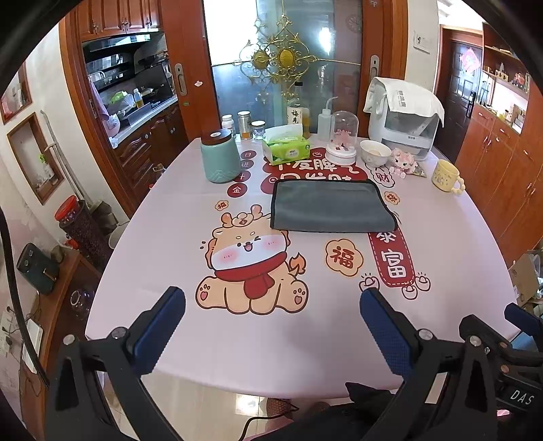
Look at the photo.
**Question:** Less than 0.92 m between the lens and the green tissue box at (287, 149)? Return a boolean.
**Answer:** true

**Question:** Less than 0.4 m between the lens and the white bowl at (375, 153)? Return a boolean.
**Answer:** false

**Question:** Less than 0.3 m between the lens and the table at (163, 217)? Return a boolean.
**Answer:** false

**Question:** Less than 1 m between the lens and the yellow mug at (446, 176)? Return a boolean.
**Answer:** true

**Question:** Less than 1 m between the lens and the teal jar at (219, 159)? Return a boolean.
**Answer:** true

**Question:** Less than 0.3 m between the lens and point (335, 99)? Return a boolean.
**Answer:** false

